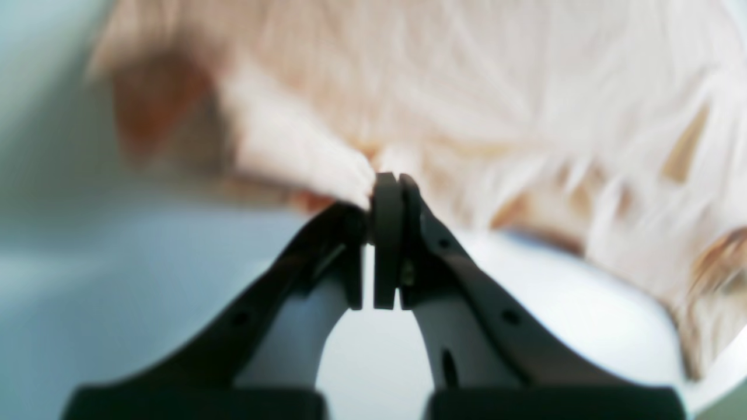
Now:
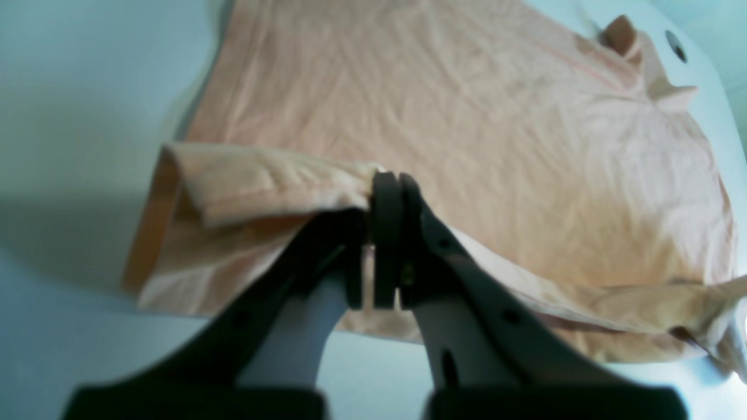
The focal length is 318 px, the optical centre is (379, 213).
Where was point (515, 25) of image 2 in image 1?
out of view
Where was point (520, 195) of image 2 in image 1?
[550, 30]
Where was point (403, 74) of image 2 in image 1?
out of view
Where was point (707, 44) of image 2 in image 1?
out of view
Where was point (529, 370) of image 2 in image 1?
on the gripper
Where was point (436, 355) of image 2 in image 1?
on the gripper
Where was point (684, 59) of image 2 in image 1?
out of view
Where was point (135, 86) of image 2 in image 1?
out of view
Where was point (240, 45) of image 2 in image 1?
out of view
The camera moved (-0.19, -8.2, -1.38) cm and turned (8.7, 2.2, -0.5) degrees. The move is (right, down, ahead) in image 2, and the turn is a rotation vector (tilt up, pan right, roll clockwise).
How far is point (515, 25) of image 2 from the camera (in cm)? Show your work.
In image 1: out of view, so can't triangulate
Estimated depth ≈ 32.4 cm
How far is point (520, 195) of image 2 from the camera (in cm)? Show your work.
In image 1: (550, 30)
Lens distortion: small
With the camera's turn undone = (550, 30) rotated by (-8.7, -2.2, 0.5) degrees = (525, 93)
Parallax in y = 93 - 195 = -102 px
Pixels from centre = 93 - 213 = -120 px
Depth = (focal length · move down - pixels from centre · move ahead) / parallax = (318 · (-8.2) - (-120) · (-1.38)) / (-102) = (-2607.6 - 165.6) / (-102) = -2773.2 / (-102) = 27.2 cm
